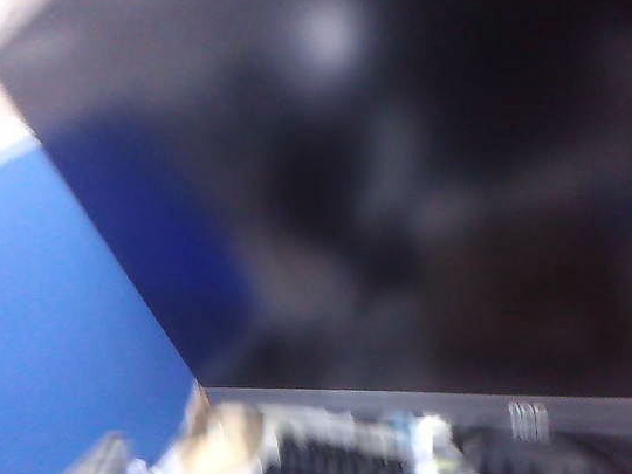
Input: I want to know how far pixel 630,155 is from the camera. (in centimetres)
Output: 22.2 centimetres
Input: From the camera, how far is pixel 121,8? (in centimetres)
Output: 30.5 centimetres
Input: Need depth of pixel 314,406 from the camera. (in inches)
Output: 17.5 inches
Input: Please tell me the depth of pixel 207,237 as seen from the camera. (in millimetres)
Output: 392 millimetres
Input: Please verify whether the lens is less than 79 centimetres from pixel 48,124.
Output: yes
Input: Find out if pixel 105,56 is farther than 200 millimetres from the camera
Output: yes
